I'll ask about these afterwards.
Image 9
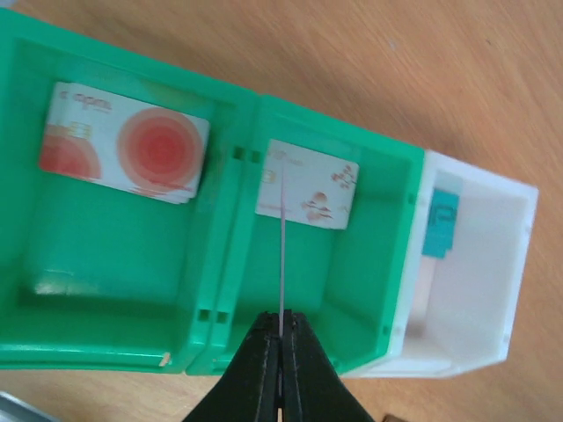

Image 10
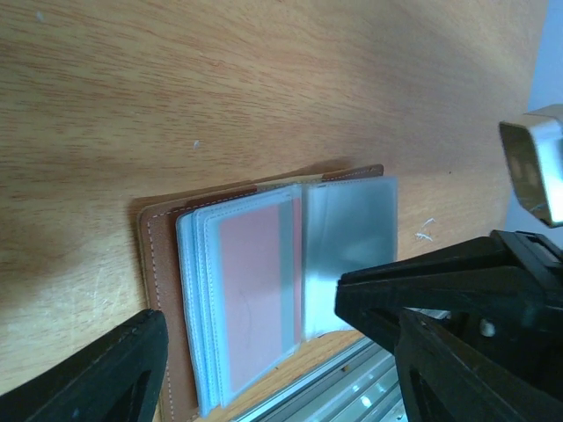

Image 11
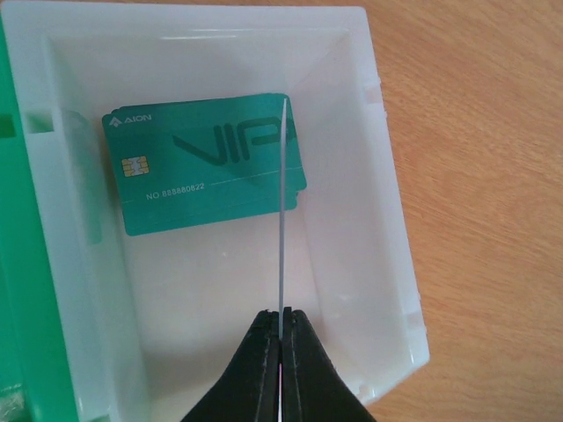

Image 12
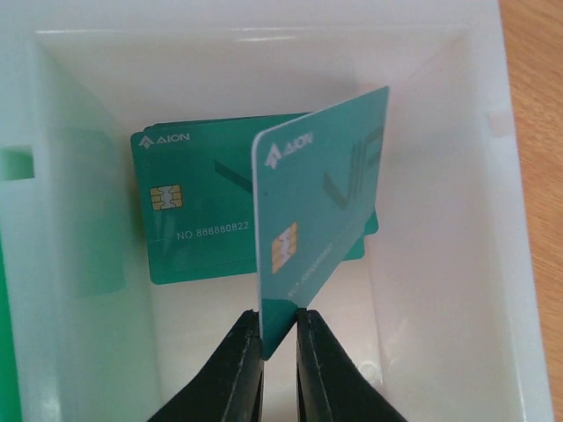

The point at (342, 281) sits 6.2 in from the camera.
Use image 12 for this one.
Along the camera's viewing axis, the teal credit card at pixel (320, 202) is 3.7 in out.
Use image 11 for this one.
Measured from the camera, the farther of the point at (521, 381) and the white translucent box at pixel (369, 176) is the point at (521, 381).
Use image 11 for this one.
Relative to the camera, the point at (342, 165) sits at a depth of 5.9 in.
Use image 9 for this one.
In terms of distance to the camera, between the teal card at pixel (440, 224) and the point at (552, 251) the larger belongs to the point at (552, 251).
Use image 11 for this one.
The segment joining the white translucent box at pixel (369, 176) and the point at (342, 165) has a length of 0.8 in.
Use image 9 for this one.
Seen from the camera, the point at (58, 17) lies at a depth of 8.6 in.
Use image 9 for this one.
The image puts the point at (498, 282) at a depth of 11.0 in.
